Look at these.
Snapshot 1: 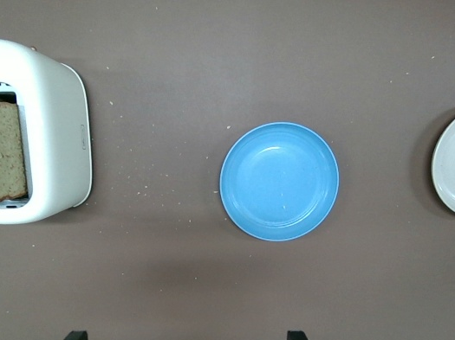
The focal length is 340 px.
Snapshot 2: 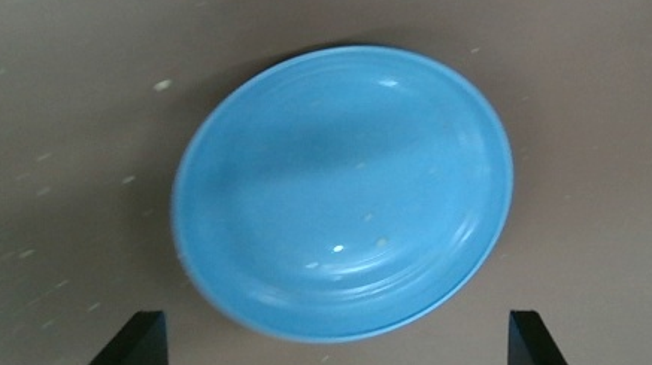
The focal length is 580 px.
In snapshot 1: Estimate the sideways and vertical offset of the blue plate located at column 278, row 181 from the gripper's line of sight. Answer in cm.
Right 12.6 centimetres / up 7.7 centimetres.
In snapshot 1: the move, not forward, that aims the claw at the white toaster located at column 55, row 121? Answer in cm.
Left 18.8 centimetres / up 15.4 centimetres.
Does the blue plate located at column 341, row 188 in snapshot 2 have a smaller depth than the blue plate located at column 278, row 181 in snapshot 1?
Yes.
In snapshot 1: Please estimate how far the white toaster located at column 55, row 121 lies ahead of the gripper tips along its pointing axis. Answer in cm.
~27.7 centimetres.
